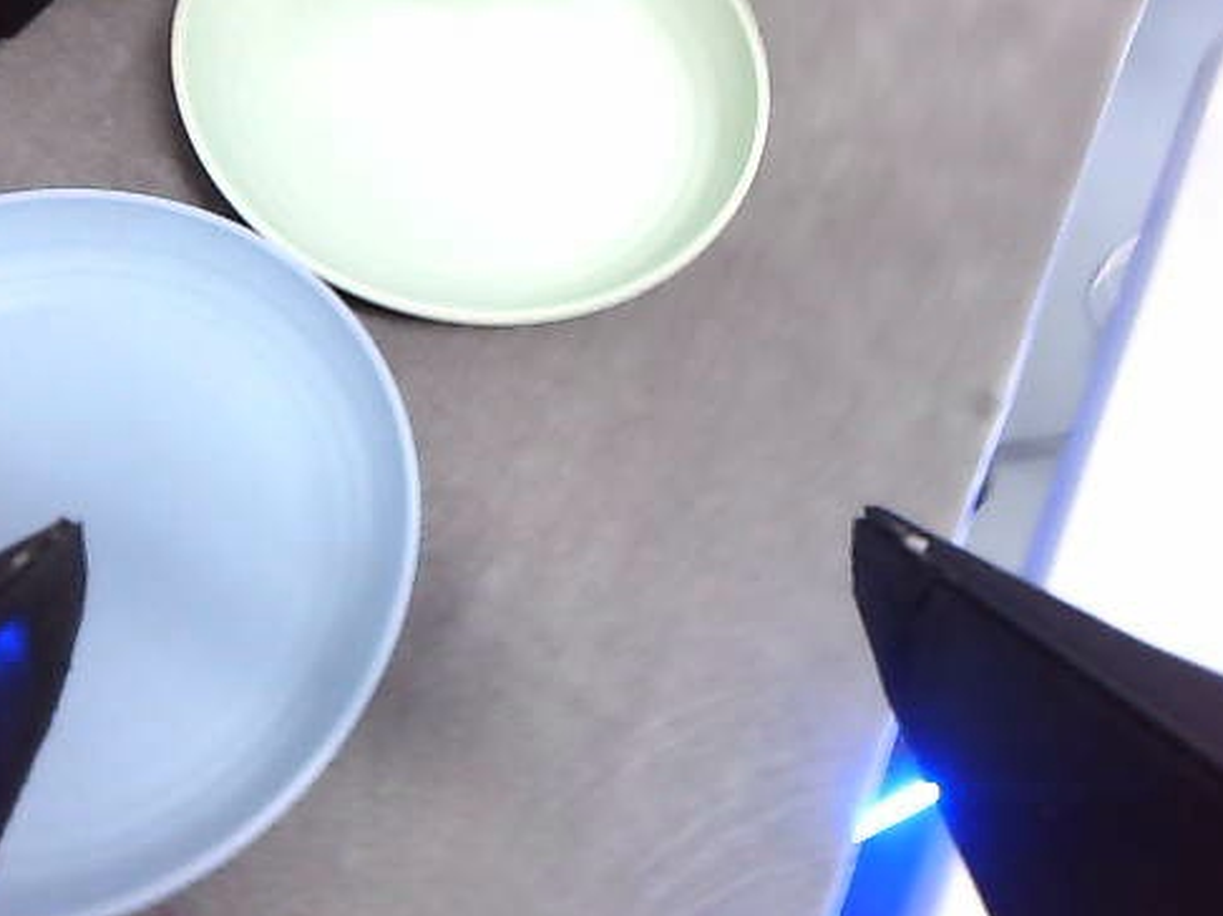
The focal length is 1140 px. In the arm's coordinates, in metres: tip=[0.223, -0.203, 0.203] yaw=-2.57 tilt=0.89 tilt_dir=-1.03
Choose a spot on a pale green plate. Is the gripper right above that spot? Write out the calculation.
Pale green plate: pixel (489, 106)
Where the gripper would land: (450, 800)
Gap right in the image ≈ 0.013 m
Gap up in the image ≈ 0.228 m
Image right, in the arm's axes = (cos(yaw), sin(yaw)) = (cos(-2.57), sin(-2.57)) = (-0.841, -0.541)
Image up, in the arm's axes = (-sin(yaw), cos(yaw)) = (0.541, -0.841)
Move = gap right × image right + gap up × image up = 0.013 × (-0.841, -0.541) + 0.228 × (0.541, -0.841) = (0.112, -0.199) m
Goal = tip + move = (0.223, -0.203) + (0.112, -0.199) = (0.335, -0.402) m
Length of the move = √(0.112² + (-0.199)²) = 0.228 m
Lined up (within 0.02 m)? 0.228 ≥ 0.02, so no
